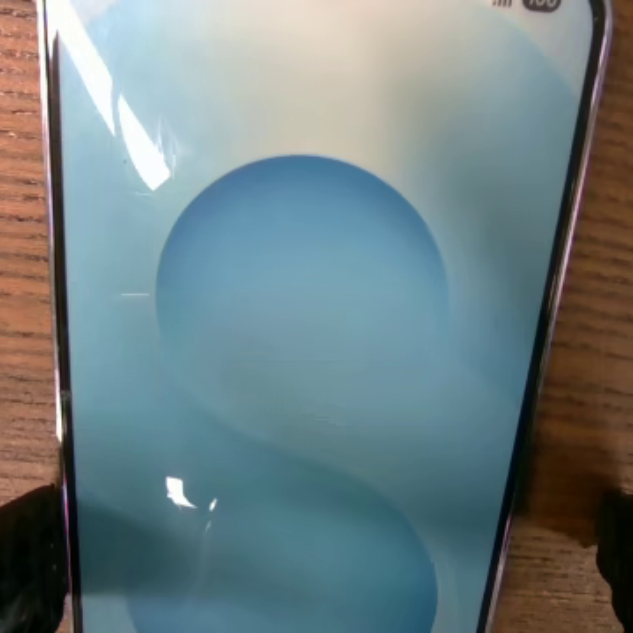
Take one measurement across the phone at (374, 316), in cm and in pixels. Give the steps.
Real size ≈ 7.7 cm
Endpoints: (55, 316), (552, 316)
Size in the image = 552 − 55 = 497 px
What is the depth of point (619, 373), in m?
0.092
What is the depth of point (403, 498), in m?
0.095
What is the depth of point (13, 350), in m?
0.090
